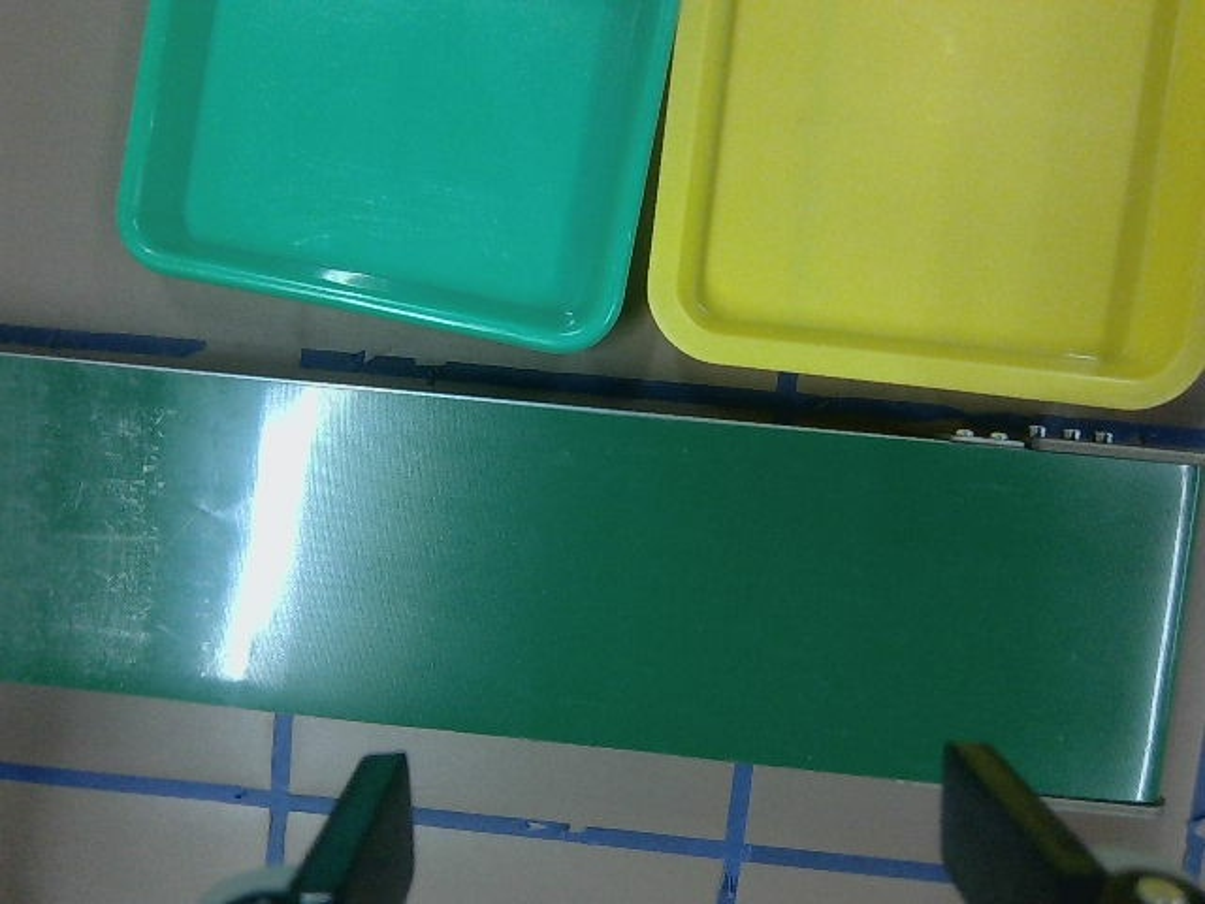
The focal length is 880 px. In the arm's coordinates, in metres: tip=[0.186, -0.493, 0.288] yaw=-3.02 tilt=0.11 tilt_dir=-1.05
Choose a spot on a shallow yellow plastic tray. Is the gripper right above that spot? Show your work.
Shallow yellow plastic tray: at (923, 193)
Spot straight below the gripper: (658, 579)
Gap right in the image: about 0.134 m
Gap up in the image: about 0.177 m
Image right, in the arm's axes = (cos(yaw), sin(yaw)) = (cos(-3.02), sin(-3.02)) = (-0.993, -0.121)
Image up, in the arm's axes = (-sin(yaw), cos(yaw)) = (0.121, -0.993)
Move = gap right * image right + gap up * image up = 0.134 * (-0.993, -0.121) + 0.177 * (0.121, -0.993) = (-0.112, -0.192) m
New position = tip + move = (0.186, -0.493) + (-0.112, -0.192) = (0.074, -0.685) m
Distance to move = sqrt((-0.112)^2 + (-0.192)^2) = 0.222 m
Lined up (within 0.02 m)? 0.222 >= 0.02, so no
